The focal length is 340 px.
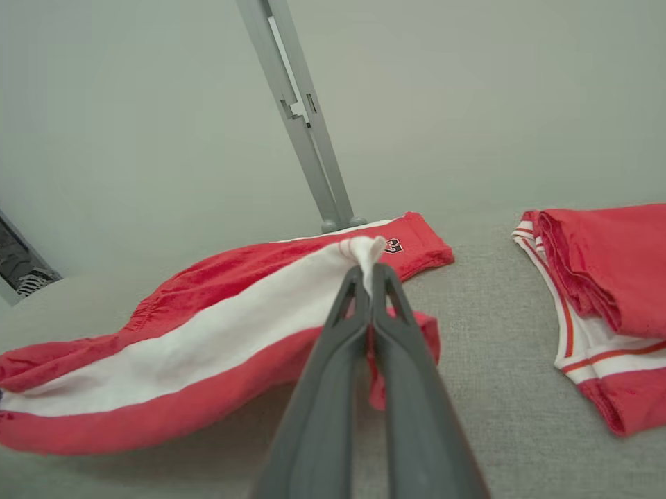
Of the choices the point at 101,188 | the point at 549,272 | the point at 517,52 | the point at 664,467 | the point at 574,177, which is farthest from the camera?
the point at 101,188

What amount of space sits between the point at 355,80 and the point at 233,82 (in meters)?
0.234

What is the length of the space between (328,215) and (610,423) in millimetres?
648

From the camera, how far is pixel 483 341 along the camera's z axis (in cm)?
22.9

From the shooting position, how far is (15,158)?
2.990ft

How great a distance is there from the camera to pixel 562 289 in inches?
9.10

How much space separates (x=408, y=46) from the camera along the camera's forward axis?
1.770 feet

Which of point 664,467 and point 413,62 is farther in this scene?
point 413,62

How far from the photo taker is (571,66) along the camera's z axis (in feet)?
1.619

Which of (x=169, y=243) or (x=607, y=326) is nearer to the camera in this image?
(x=607, y=326)

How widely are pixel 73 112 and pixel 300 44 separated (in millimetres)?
561

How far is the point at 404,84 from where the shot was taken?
574 mm

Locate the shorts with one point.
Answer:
(205, 332)

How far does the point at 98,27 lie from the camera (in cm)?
65.4

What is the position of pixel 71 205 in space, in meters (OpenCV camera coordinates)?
(-0.710, -0.120, 0.965)

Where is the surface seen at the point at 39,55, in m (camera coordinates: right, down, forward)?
(-0.608, -0.404, 0.719)

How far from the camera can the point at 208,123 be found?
2.350 ft

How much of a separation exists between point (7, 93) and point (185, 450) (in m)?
0.991

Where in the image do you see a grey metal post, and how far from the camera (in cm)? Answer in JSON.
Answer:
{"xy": [303, 125], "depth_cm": 66.5}
